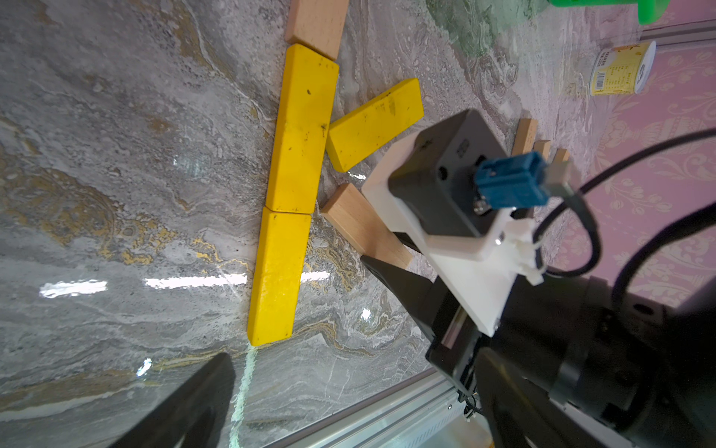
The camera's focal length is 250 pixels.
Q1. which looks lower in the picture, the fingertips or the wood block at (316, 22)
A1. The fingertips

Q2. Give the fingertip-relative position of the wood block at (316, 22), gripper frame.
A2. Left: 2.2 cm; up: 11.7 cm; forward: 11.1 cm

